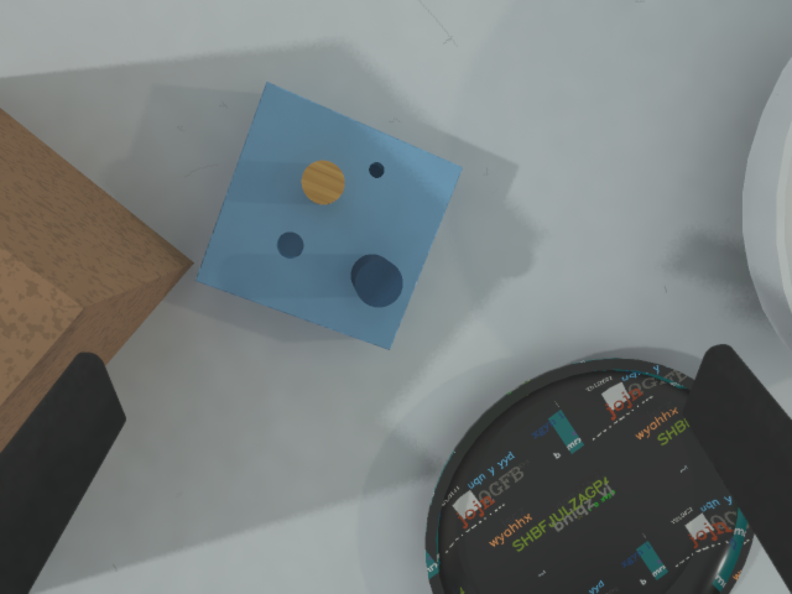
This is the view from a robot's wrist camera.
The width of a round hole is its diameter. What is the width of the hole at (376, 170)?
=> approximately 5 mm
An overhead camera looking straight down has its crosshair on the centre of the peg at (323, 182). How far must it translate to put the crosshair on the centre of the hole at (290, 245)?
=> approximately 23 mm
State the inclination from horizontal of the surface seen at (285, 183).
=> approximately 0°
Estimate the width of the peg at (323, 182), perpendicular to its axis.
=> approximately 13 mm
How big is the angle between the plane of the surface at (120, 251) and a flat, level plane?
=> approximately 90°
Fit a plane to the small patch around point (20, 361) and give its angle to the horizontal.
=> approximately 0°
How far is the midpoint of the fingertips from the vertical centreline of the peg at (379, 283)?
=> approximately 7 mm
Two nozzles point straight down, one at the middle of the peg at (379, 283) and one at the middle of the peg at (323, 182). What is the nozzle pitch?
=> approximately 35 mm
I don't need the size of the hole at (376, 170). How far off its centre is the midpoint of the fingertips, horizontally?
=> approximately 41 mm
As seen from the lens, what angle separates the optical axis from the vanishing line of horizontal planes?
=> approximately 78°
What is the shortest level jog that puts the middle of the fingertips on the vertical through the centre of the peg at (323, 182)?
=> approximately 37 mm
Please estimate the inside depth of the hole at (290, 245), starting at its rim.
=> approximately 8 mm
